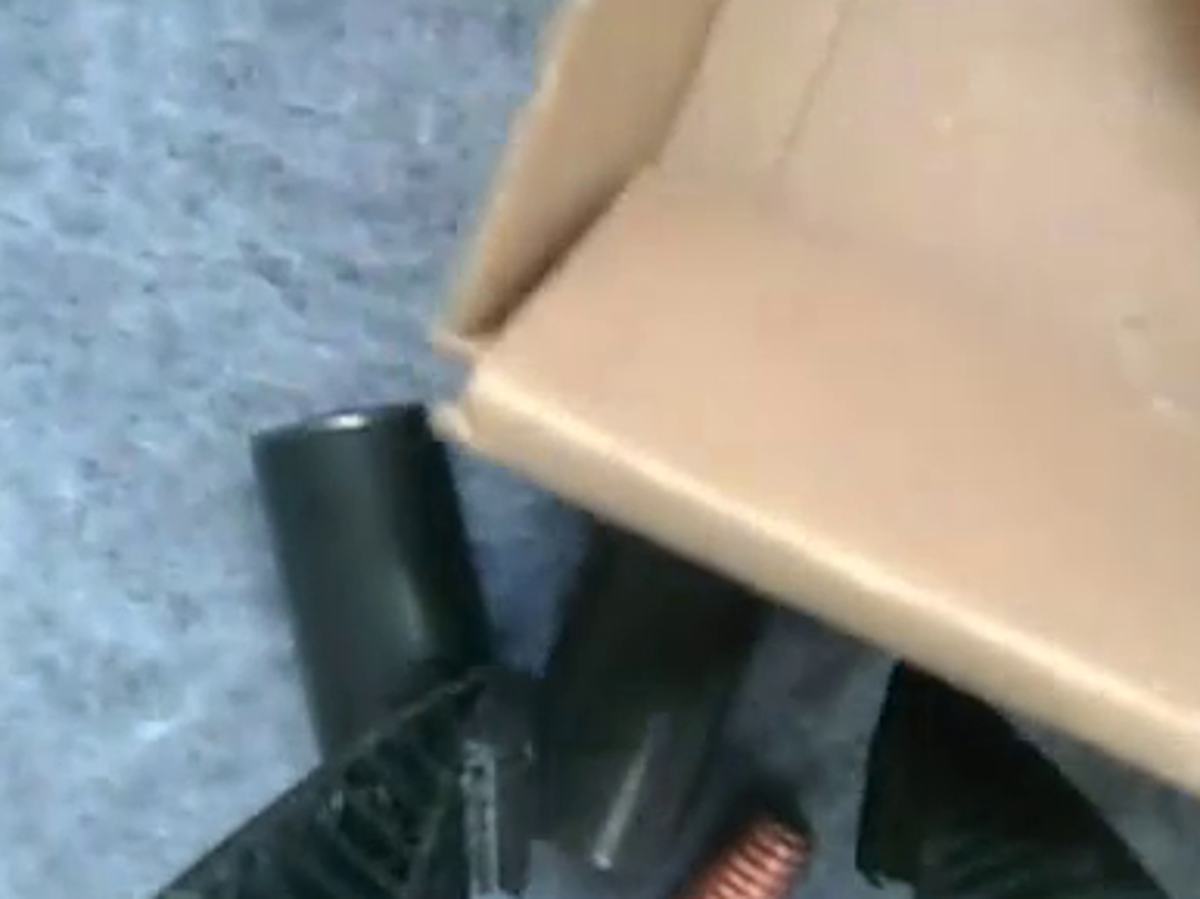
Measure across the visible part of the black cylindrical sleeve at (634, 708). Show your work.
Real size ≈ 1.8 cm
Endpoints: (542, 675), (723, 740)
Apparent size = √((723 − 542)² + (740 − 675)²) = 192 px
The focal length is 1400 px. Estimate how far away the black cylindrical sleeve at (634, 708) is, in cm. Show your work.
Distance from the camera = focal length × real size / apparent size = 1400 × 1.8 / 192 = 13.1 cm
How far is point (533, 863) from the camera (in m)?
0.14
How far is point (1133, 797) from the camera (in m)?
0.14
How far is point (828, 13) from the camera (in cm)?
13.0
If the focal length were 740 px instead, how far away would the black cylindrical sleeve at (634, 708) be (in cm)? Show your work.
Distance from the camera = focal length × real size / apparent size = 740 × 1.8 / 192 = 6.9 cm
